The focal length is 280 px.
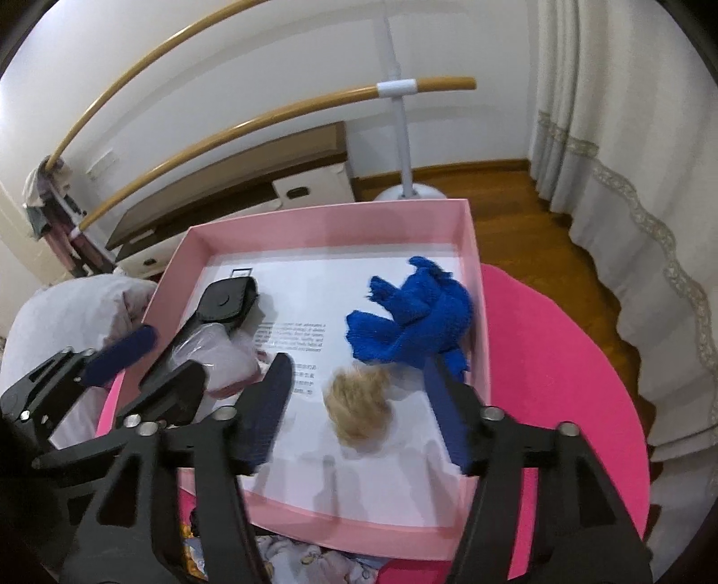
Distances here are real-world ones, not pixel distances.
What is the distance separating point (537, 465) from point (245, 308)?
22.2cm

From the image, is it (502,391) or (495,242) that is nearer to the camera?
(502,391)

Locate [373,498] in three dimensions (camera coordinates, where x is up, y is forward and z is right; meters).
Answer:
(-0.128, 0.136, 0.010)

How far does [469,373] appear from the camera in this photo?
0.522 ft

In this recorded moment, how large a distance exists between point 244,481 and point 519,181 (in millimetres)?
1665

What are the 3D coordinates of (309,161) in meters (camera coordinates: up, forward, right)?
(0.475, 0.945, -0.175)

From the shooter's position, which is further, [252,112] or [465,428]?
[252,112]

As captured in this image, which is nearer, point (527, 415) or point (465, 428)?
point (465, 428)

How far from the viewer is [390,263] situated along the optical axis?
0.773 feet

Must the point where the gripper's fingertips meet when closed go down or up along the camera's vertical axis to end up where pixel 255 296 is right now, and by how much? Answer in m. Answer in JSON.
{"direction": "up", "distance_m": 0.030}

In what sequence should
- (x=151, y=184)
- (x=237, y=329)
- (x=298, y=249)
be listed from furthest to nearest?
(x=151, y=184), (x=298, y=249), (x=237, y=329)

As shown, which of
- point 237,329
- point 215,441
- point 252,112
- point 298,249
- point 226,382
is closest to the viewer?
point 215,441

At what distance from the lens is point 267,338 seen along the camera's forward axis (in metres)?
0.220

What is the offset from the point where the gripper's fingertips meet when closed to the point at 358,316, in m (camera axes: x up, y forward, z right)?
(0.020, 0.047, 0.000)

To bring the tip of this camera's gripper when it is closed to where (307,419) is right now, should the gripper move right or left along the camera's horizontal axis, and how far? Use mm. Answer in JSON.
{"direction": "left", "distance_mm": 35}

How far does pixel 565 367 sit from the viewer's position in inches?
6.05

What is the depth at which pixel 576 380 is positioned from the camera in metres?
0.145

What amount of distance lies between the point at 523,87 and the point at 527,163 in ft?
1.562

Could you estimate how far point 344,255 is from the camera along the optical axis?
250 mm

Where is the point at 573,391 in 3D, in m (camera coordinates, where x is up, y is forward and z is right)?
(-0.072, 0.142, 0.153)

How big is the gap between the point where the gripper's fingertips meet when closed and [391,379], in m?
0.059

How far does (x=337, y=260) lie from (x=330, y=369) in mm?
100

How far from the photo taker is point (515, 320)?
0.609ft

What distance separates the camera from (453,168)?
1.330 meters

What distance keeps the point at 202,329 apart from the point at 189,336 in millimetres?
14

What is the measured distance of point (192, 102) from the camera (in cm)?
88.3

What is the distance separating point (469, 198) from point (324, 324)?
1.283 metres
